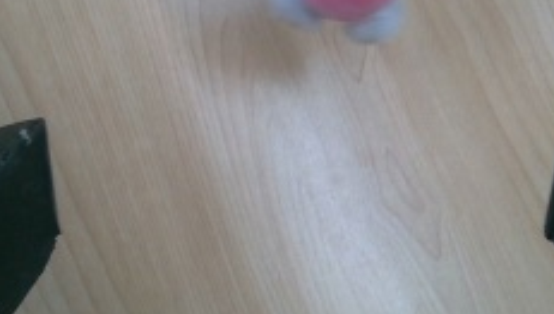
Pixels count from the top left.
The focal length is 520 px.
Q1. Range to pixel 17,5?
A1. around 0.236 m

Q2. What's the depth of pixel 152,101 in this frame?
A2. around 0.248 m

Q3. Please compute the straight-line distance between pixel 154,147 and pixel 152,101.
A3. around 0.022 m

Q4. the depth at pixel 514,92?
A4. around 0.284 m

Q5. How far is pixel 504,293 from where the picture was taken?
A5. around 0.282 m

Q6. Tell me the distance from the viewpoint to pixel 154,147.
A6. around 0.249 m

Q7. Find the depth of pixel 492,262.
A7. around 0.280 m

